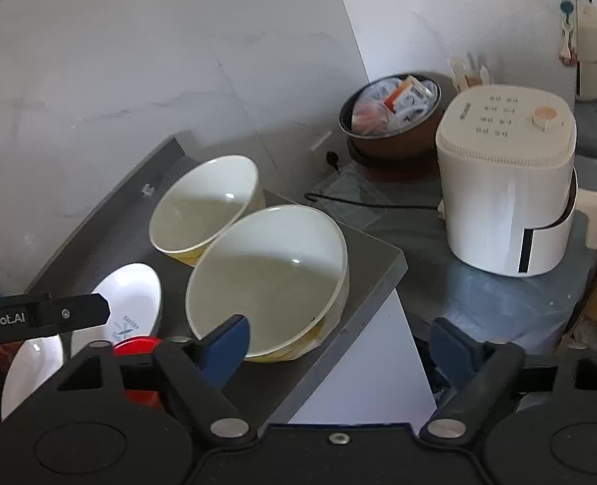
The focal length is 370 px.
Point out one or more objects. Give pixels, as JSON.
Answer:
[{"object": "yellow band", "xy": [314, 339]}]

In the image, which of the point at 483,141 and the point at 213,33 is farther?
the point at 213,33

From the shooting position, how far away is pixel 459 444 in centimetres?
4.9

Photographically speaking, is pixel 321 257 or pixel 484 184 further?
pixel 484 184

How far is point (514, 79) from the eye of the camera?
0.633 m

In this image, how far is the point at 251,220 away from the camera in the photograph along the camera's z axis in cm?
35.8

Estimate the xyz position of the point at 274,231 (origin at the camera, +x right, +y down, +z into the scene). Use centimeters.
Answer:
(-2.3, -1.0, 35.7)

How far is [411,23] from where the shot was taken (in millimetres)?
715

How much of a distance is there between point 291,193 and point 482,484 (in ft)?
2.974

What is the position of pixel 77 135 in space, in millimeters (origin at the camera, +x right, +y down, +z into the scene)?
(-389, -179, 537)

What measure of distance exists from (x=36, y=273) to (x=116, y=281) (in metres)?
0.248

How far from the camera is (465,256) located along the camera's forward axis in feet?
1.847

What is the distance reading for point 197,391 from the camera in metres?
0.069

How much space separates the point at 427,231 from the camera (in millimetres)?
650

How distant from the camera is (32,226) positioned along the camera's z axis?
0.531 metres

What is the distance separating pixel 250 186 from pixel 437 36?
597mm

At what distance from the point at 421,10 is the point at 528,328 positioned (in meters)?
0.694
